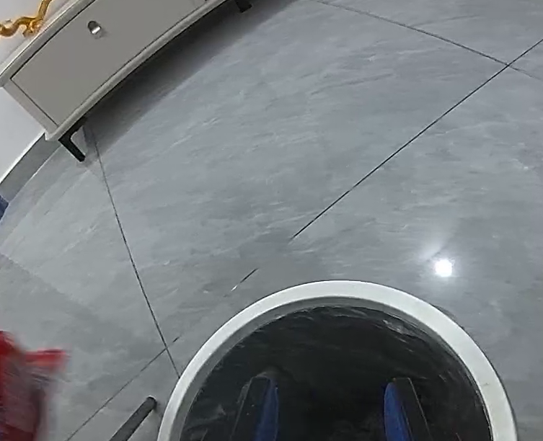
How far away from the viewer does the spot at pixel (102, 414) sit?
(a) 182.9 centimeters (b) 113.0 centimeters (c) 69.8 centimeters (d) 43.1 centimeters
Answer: c
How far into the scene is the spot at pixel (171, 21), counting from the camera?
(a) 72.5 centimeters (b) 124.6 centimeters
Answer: b
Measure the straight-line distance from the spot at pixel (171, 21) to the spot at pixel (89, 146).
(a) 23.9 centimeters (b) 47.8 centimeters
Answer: b
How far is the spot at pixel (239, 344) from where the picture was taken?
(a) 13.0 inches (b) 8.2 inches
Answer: a
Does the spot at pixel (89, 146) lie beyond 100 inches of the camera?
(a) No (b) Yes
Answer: a
